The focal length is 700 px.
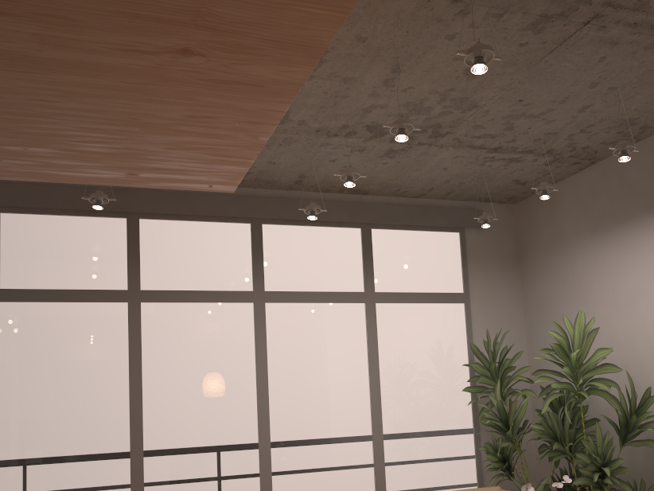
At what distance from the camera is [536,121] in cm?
502

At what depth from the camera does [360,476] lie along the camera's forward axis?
590cm

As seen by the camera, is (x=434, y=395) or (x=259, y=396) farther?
(x=434, y=395)

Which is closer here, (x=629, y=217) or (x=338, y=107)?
(x=338, y=107)

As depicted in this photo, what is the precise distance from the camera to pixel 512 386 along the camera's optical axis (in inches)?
259

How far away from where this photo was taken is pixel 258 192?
20.4 feet

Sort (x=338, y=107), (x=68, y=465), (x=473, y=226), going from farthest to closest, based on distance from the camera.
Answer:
1. (x=473, y=226)
2. (x=68, y=465)
3. (x=338, y=107)

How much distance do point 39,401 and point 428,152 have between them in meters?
3.52

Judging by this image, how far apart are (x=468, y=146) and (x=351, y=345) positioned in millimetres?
1986

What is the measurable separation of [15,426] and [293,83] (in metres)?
3.91

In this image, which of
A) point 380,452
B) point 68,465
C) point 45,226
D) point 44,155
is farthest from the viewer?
point 380,452

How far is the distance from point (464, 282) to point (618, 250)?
4.92 feet

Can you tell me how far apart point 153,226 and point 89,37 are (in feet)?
12.3

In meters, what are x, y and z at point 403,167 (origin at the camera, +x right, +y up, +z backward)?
(0.63, 0.63, -5.85)

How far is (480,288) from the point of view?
264 inches

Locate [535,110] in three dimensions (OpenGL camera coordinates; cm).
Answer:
(141, 91, -483)

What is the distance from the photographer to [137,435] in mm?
5407

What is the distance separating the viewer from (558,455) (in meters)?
4.97

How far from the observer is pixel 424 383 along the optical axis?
629 centimetres

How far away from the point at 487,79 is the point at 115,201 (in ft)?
10.1

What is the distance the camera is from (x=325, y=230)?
6.33 meters

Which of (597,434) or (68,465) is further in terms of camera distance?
(68,465)

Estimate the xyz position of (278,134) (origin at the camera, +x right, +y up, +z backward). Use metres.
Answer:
(-0.33, 0.77, -5.05)
